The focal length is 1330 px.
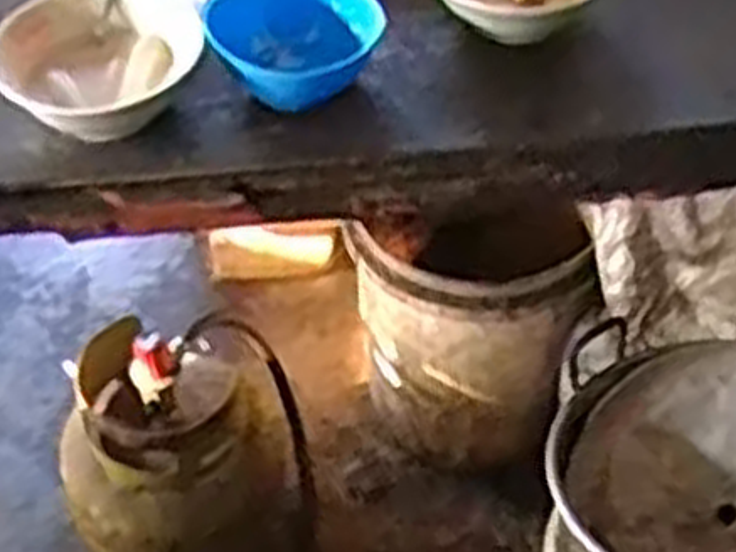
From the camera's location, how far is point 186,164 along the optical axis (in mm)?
1051

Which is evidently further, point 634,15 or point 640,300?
point 640,300

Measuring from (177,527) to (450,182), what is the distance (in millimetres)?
695

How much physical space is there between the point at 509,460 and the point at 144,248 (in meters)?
0.71

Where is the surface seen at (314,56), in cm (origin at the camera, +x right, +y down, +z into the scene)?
(-4.6, -18.8, 113.8)

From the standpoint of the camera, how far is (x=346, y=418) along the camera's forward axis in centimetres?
193.4

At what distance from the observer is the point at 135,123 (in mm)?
1040

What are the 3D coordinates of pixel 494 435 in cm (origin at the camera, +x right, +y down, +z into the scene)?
(17.5, 22.0, 183.4)

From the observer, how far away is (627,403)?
4.246ft

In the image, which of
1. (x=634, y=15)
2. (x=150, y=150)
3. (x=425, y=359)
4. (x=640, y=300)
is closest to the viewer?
(x=150, y=150)

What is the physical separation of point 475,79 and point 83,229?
359 mm

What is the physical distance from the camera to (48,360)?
206.0 centimetres

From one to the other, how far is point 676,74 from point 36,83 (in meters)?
0.54

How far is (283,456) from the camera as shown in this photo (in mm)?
1739

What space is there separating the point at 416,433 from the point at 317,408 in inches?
7.31

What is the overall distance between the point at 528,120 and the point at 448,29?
0.15 metres

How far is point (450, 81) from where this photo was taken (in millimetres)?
1148

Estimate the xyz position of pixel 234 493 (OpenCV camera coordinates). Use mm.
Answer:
(-168, 275, 1662)

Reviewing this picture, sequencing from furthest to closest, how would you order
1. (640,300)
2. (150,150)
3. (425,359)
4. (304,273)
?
1. (304,273)
2. (425,359)
3. (640,300)
4. (150,150)

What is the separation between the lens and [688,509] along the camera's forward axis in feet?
4.29

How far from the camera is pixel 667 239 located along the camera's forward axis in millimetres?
1462

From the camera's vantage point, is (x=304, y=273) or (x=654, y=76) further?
(x=304, y=273)
